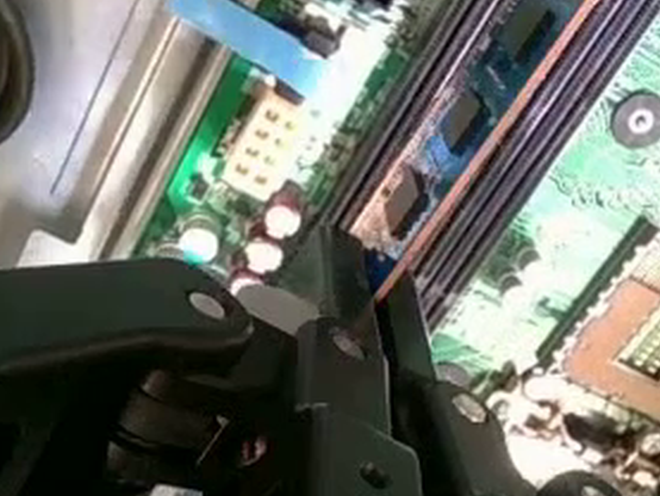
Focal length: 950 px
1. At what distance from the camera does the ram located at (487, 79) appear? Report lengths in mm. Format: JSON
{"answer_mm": 189}
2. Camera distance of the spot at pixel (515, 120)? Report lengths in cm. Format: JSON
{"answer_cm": 18.9}
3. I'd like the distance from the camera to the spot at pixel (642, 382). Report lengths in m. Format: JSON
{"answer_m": 0.225}
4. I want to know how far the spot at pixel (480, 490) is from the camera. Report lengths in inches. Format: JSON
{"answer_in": 4.2}
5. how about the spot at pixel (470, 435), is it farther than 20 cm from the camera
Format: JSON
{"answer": false}
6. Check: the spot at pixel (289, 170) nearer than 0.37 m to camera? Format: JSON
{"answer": true}
